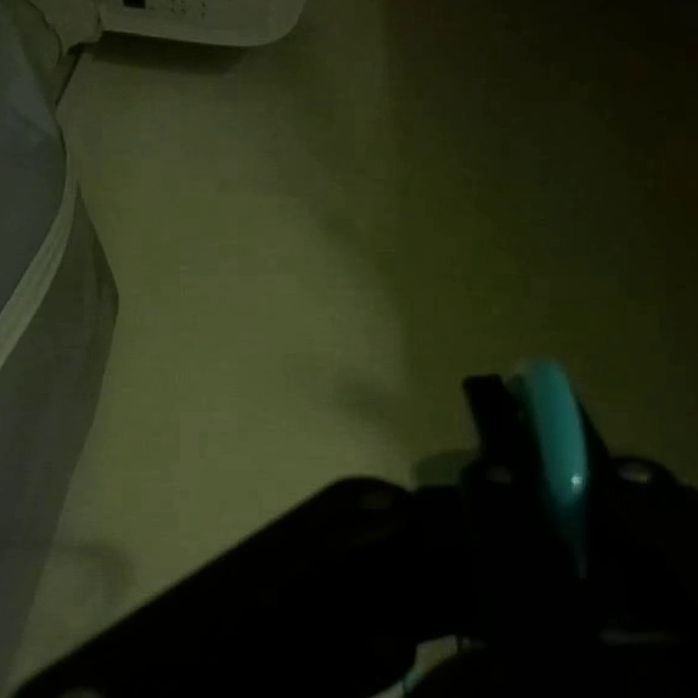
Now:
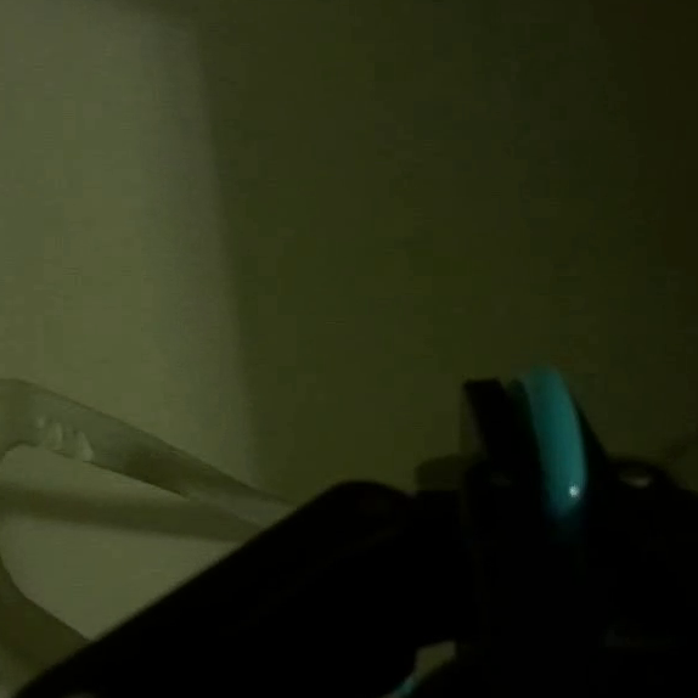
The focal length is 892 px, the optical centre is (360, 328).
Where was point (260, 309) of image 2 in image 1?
out of view
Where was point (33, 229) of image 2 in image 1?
hidden
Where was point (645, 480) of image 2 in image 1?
on the gripper
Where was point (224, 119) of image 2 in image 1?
hidden
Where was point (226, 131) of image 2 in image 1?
hidden
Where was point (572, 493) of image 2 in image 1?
on the gripper
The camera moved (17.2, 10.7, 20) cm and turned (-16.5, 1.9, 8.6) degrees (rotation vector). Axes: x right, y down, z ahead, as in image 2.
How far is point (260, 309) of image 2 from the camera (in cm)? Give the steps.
Same point in image 1: out of view, so can't triangulate
Estimated depth ≈ 67.9 cm
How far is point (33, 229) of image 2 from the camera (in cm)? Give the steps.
Same point in image 1: hidden, so can't triangulate
Estimated depth ≈ 66.8 cm
